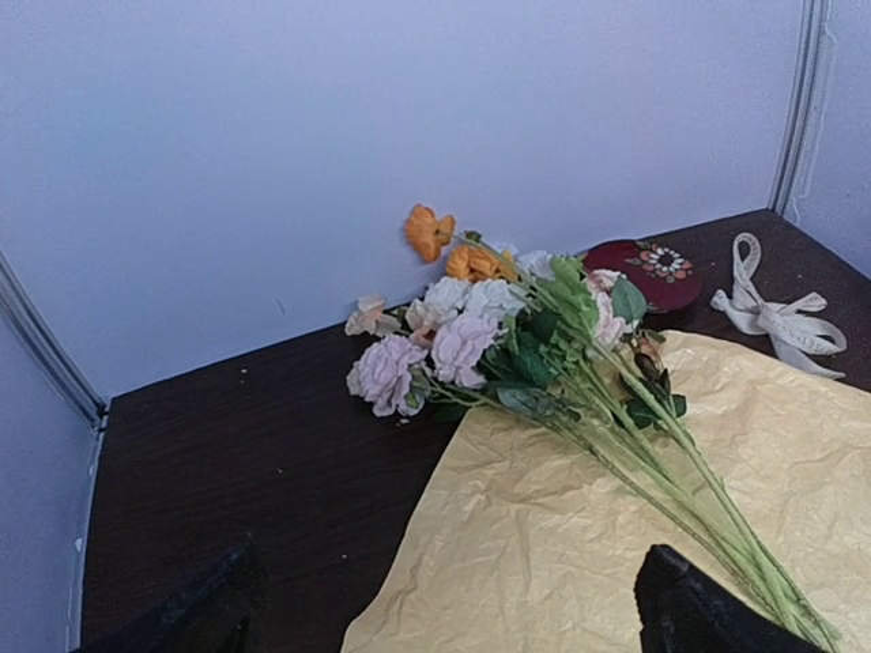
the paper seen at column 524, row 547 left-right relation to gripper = right
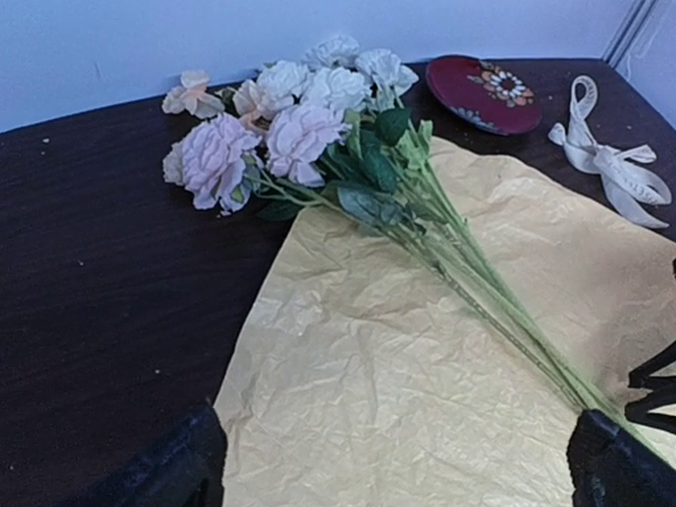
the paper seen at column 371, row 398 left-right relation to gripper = left
